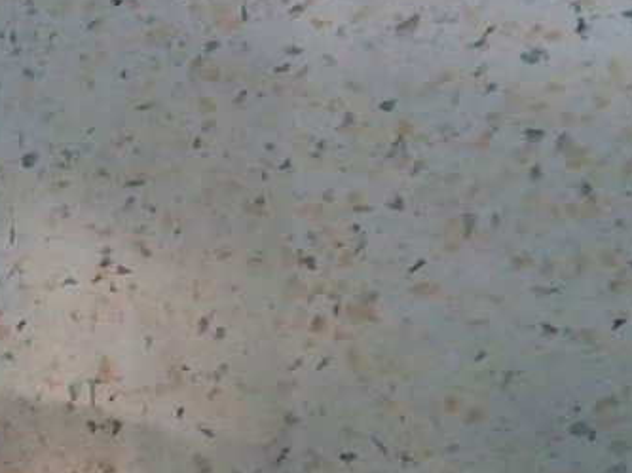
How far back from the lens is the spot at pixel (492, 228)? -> 0.111 m
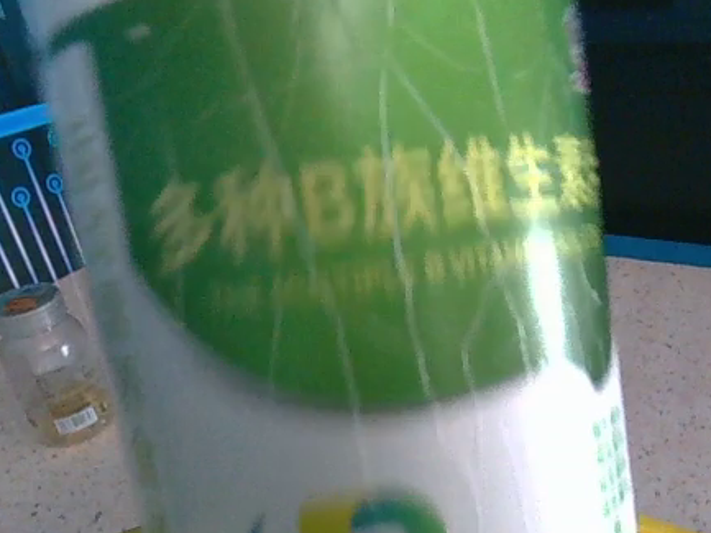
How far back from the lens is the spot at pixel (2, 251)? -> 0.594 m
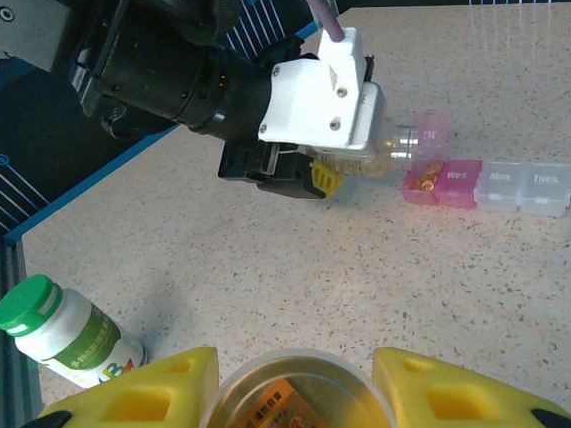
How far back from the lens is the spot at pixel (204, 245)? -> 0.399 m
